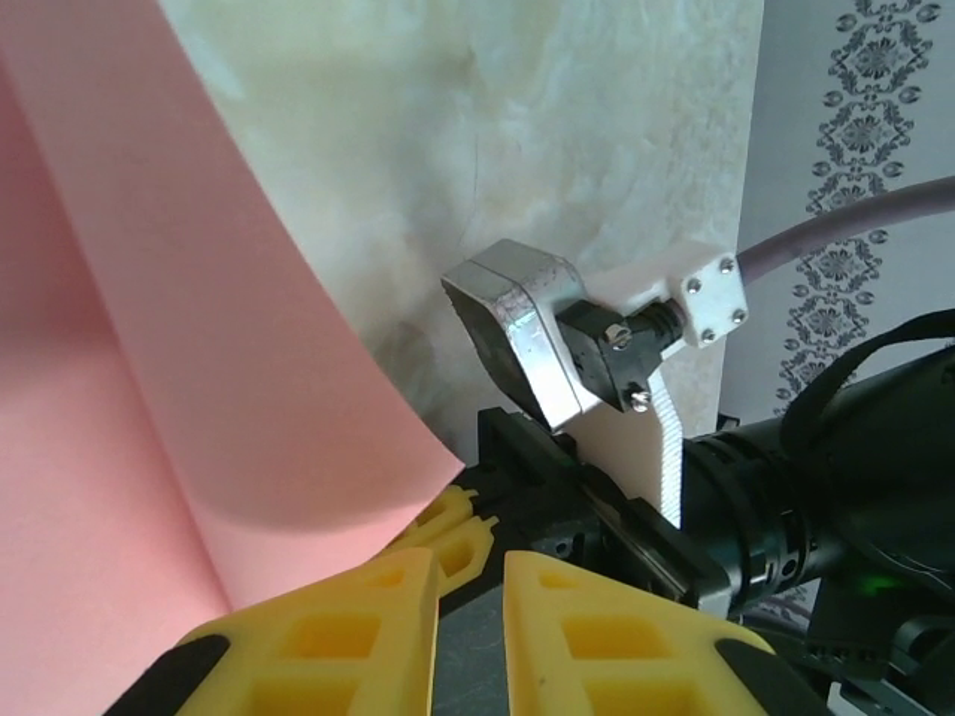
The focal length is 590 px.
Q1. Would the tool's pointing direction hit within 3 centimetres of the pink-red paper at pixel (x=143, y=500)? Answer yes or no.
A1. no

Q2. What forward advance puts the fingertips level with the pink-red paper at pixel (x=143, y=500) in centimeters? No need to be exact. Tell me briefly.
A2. Estimated 3 centimetres.

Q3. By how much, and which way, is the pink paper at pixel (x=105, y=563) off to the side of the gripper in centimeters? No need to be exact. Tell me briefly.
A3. Something like 8 centimetres to the left.

